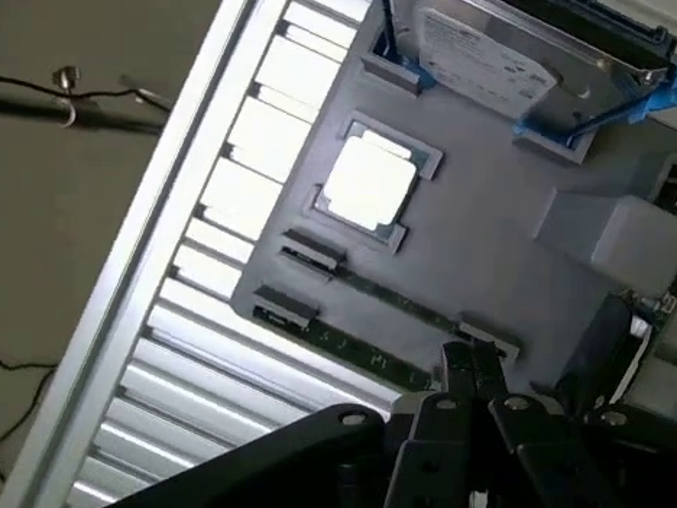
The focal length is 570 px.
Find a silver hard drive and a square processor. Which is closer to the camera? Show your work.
Silver hard drive: pixel (512, 62), depth ~ 21.8 cm
Square processor: pixel (372, 175), depth ~ 31.3 cm
Depths: 21.8 < 31.3
Closer: silver hard drive
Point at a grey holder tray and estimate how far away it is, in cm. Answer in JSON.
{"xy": [512, 238], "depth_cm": 32.7}
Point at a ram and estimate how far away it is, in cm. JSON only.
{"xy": [349, 348], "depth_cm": 31.8}
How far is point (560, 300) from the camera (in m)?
0.328
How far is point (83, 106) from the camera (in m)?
0.526
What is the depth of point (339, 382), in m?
0.340
